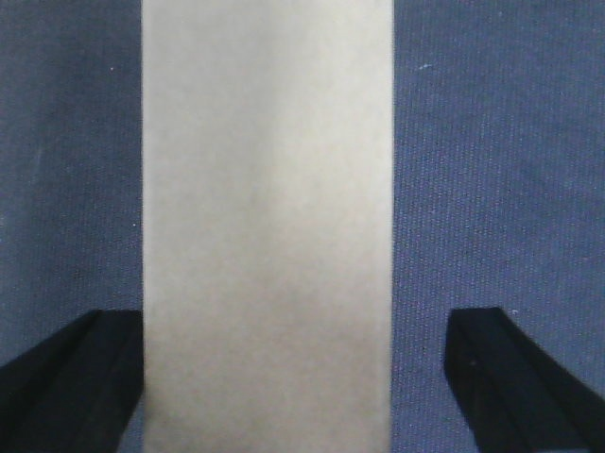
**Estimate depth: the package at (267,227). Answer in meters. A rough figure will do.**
0.09 meters

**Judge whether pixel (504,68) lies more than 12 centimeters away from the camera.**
yes

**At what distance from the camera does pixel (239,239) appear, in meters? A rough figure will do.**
0.09 meters

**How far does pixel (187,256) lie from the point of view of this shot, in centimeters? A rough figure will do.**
9 centimeters

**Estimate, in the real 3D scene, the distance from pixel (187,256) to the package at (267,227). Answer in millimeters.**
17 millimeters

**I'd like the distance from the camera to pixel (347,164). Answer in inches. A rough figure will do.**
4 inches

